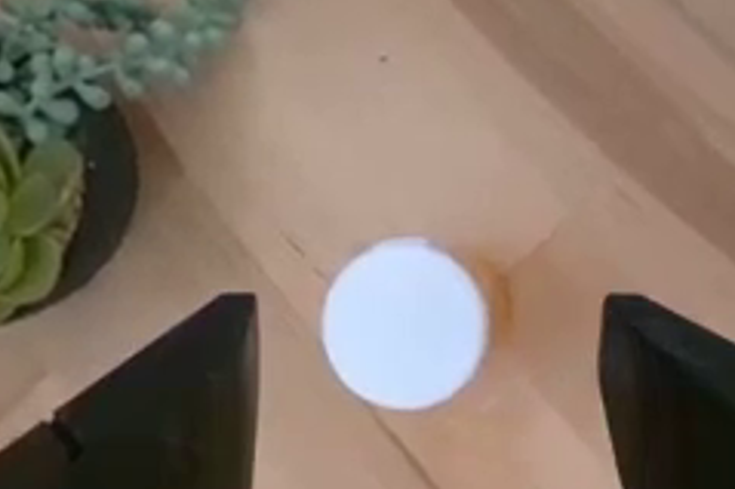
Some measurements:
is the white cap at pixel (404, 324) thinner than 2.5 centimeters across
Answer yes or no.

No

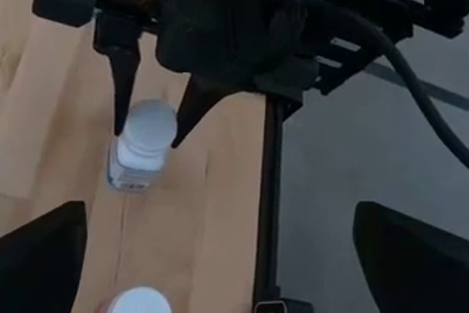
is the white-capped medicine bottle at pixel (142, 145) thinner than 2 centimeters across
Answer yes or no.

No

